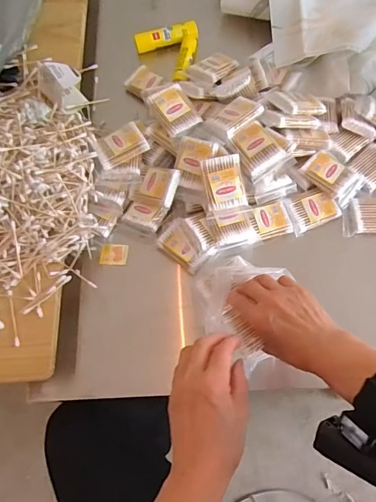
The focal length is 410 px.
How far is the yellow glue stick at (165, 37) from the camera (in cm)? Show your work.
Edges: (135, 45), (197, 28)
Real size ≈ 11.4 cm
Apparent size = √((197 − 135)² + (45 − 28)²) = 64 px
Depth = focal length × real size / apparent size = 410 × 11.4 / 64 = 73.0 cm
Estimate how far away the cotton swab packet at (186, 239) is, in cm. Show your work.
Edges: (161, 250), (203, 213)
Real size ≈ 8.2 cm
Apparent size = √((203 − 161)² + (250 − 213)²) = 56 px
Depth = focal length × real size / apparent size = 410 × 8.2 / 56 = 60.0 cm
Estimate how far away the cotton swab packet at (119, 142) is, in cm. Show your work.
Edges: (98, 159), (143, 134)
Real size ≈ 7.5 cm
Apparent size = √((143 − 98)² + (159 − 134)²) = 51 px
Depth = focal length × real size / apparent size = 410 × 7.5 / 51 = 60.3 cm
